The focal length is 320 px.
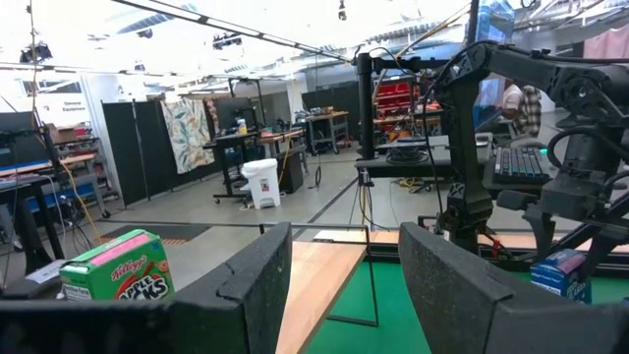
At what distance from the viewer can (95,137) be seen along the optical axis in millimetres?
4738

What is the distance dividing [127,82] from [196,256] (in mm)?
3576

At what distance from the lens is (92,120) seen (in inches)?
185.21

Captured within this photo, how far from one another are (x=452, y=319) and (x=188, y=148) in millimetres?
5913

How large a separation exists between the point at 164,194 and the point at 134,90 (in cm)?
174.6

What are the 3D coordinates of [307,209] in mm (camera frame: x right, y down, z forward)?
(-120, 355, 3777)

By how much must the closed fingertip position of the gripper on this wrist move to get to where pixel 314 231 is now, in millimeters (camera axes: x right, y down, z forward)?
(-43, 488, 3025)

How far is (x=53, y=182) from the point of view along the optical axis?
2.72 meters

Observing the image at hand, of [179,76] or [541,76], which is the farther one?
[179,76]

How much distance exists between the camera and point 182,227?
3793mm

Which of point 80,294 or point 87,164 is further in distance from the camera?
point 87,164

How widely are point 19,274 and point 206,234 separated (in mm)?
1670

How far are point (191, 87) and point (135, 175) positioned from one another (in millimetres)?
1741

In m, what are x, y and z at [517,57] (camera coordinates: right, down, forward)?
(0.306, -0.187, 0.481)

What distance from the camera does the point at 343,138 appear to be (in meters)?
5.98

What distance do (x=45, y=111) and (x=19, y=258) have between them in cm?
221.5

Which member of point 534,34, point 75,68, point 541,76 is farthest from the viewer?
point 534,34

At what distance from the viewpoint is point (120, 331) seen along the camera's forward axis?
36mm

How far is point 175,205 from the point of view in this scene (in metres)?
4.81

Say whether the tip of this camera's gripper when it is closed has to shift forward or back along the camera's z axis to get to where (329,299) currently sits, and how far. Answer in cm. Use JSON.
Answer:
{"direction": "forward", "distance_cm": 26.8}

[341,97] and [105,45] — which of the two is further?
[341,97]

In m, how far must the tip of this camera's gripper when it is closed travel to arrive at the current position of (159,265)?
0.28

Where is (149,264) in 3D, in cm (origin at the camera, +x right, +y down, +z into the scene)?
(-16.3, 8.2, 30.7)

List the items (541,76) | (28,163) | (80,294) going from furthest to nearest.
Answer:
(28,163), (541,76), (80,294)

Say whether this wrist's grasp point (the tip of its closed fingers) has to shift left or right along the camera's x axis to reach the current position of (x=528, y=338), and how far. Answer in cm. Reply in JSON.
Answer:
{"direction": "right", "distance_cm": 2.3}

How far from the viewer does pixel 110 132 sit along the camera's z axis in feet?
15.38

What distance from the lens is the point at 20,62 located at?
3787 millimetres
